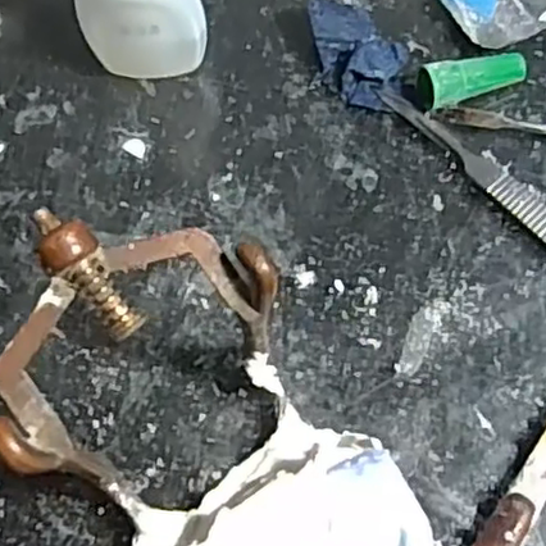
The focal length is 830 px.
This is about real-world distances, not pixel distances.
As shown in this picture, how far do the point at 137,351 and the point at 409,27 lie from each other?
0.437 ft

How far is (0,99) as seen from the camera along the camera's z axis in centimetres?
25.9

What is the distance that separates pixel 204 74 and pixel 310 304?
0.084 metres

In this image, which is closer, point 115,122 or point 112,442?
point 112,442

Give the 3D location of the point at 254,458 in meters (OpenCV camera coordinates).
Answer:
(-0.004, 0.046, 0.213)

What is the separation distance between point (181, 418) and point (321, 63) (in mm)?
116

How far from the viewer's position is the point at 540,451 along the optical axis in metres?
0.209

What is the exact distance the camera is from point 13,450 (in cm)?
16.6

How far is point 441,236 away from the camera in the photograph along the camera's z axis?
237 mm

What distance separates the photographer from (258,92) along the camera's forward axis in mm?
257

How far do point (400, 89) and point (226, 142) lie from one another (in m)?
0.057

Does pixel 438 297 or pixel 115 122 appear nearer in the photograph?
pixel 438 297

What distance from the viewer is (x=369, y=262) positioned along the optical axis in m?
0.234

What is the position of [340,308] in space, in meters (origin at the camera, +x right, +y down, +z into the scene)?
(0.019, 0.009, 0.230)

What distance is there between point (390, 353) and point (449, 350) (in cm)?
1.6

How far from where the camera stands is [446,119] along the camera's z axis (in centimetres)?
24.5

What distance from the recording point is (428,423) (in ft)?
0.718

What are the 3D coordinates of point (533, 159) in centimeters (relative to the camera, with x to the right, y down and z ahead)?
(7.9, -3.4, 24.2)

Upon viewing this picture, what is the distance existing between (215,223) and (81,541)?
0.090m

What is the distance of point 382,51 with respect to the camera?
0.253 m

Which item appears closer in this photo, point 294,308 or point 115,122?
point 294,308
